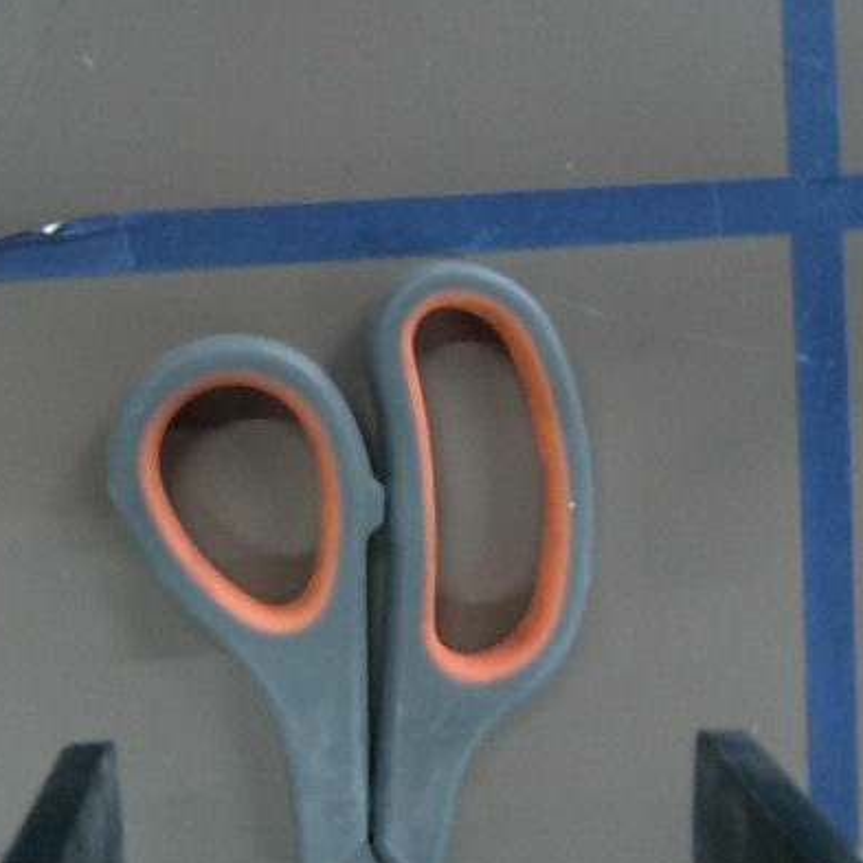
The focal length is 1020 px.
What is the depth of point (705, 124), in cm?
17.8
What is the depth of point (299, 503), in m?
0.173
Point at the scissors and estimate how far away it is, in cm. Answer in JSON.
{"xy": [376, 811], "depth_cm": 17.0}
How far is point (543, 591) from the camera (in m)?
0.175
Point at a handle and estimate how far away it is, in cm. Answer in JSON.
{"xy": [444, 695], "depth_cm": 16.7}
